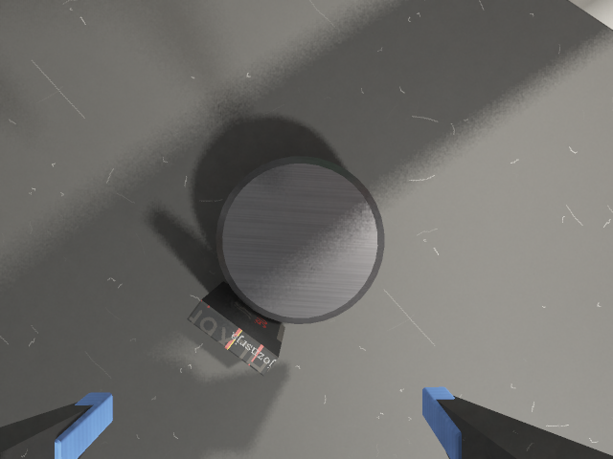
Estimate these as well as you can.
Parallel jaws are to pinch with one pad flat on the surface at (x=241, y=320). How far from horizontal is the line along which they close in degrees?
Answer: 0 degrees
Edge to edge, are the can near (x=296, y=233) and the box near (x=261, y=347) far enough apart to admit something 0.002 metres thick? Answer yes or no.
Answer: yes
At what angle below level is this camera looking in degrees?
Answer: 87 degrees
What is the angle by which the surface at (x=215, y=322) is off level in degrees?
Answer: 0 degrees
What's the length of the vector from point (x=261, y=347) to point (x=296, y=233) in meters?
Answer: 0.057 metres
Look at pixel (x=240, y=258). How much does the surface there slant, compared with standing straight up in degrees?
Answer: 90 degrees
